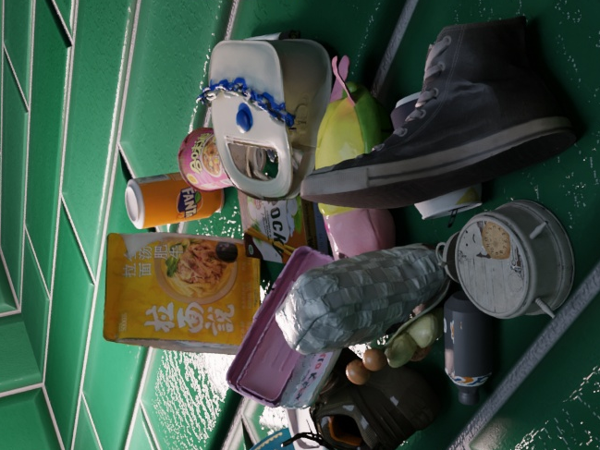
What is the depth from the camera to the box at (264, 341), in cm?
98.4
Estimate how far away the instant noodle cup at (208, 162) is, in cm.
121.4
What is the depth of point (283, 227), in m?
1.133
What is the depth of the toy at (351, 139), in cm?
91.1
